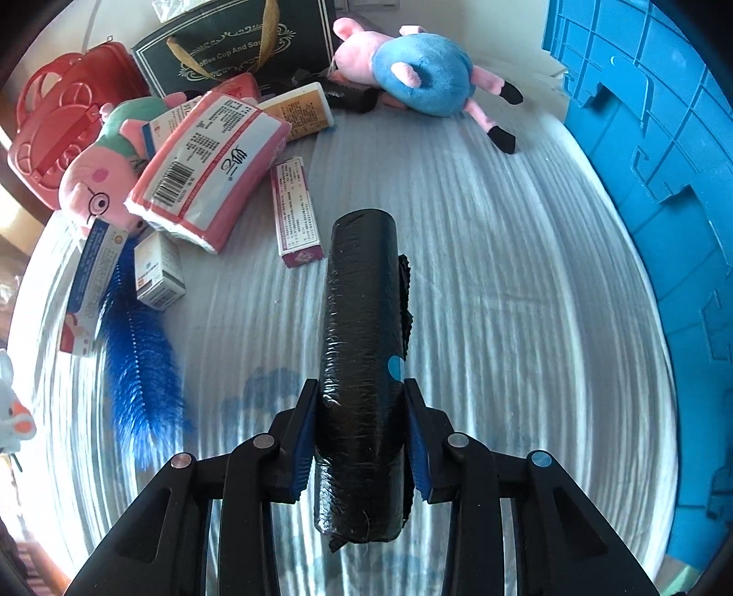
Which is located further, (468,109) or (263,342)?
(468,109)

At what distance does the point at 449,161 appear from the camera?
0.218 m

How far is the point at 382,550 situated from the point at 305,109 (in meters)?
0.343

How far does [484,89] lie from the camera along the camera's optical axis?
195 millimetres

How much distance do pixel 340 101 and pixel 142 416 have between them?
35.8cm

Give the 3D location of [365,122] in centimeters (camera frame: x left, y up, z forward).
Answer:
(-0.5, 20.0, 24.7)

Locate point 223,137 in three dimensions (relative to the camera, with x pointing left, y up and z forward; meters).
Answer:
(0.100, 0.127, 0.158)

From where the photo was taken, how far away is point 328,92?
0.247 metres

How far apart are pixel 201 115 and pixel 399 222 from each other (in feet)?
0.583

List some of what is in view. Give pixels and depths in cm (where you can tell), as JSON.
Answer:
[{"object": "blue container", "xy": [664, 160]}, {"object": "black roll", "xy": [361, 348], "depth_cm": 11.1}]

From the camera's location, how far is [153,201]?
0.476ft

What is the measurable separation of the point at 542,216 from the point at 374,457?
0.727ft

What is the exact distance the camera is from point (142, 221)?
217mm

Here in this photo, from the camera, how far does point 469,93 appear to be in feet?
0.646

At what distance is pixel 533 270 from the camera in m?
0.177

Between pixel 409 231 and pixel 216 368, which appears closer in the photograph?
pixel 216 368

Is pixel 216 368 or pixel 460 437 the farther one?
pixel 216 368

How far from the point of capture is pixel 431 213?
0.654 ft
